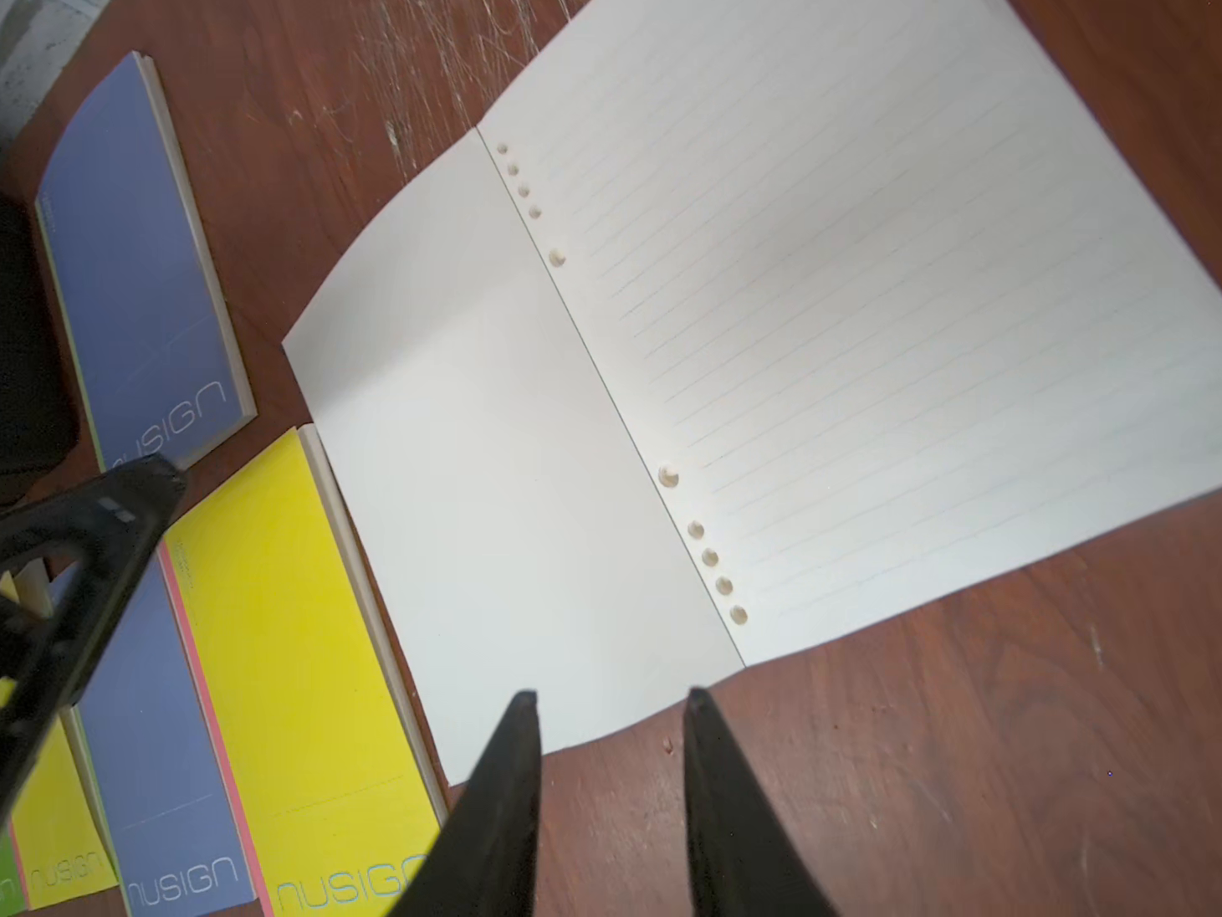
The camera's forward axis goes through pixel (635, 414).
> What translation vector, in mm, points from the camera to the page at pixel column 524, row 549? Axes: x right, y down, z forward.
[-39, 51, 222]
> how far is the yellow notebook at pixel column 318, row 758 from the camera along each axis (x right, y down, z forward)? give three numbers in mm.
[-149, 159, 274]
